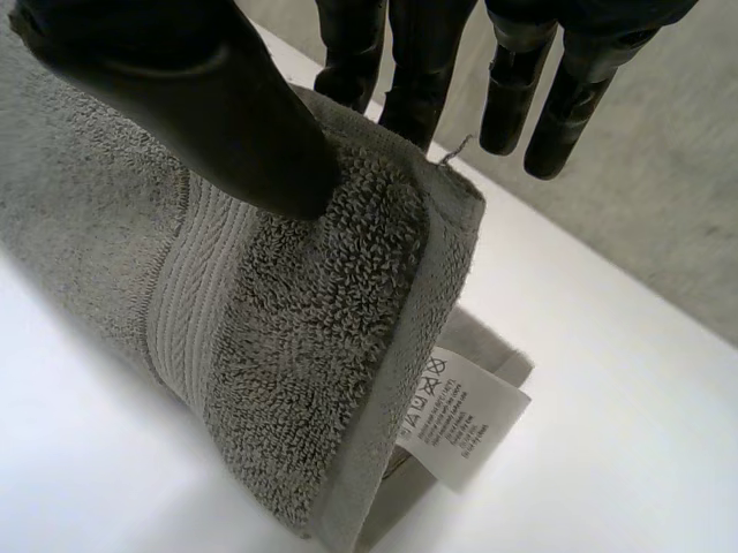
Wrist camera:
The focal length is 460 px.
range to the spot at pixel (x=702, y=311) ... 60.2 centimetres
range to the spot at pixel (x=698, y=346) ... 56.1 centimetres
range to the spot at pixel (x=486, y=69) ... 68.8 centimetres
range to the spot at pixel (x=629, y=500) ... 36.3 centimetres
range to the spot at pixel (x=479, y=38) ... 68.2 centimetres
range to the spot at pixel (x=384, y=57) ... 78.2 centimetres
